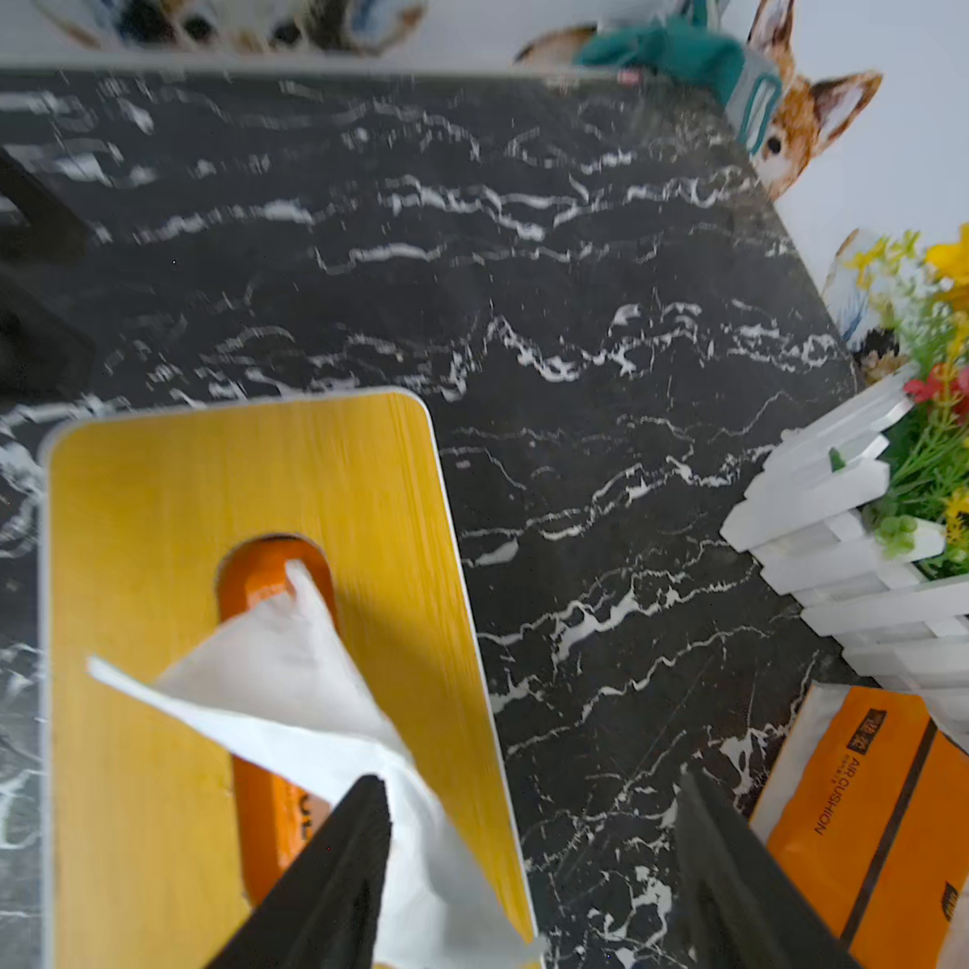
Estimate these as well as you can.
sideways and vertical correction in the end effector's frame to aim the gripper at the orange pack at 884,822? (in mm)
right 155 mm and down 145 mm

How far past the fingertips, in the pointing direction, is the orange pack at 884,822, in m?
0.094 m

